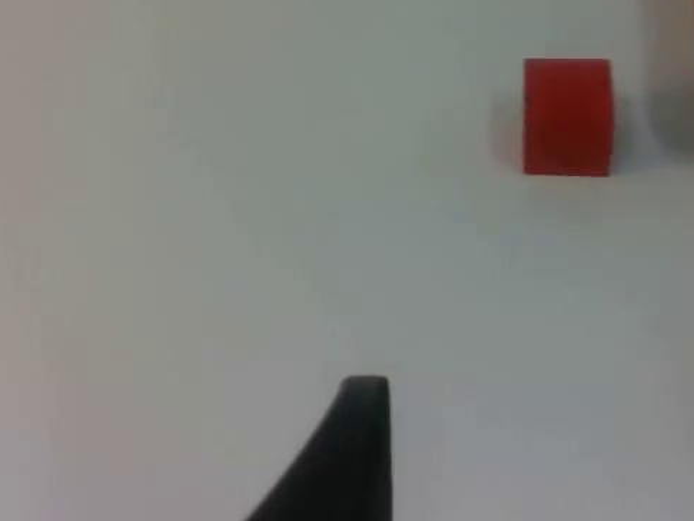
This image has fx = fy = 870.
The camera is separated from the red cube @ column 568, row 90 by 487 mm.
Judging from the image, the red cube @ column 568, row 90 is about 66 mm long.
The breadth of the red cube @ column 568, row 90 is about 47 mm.
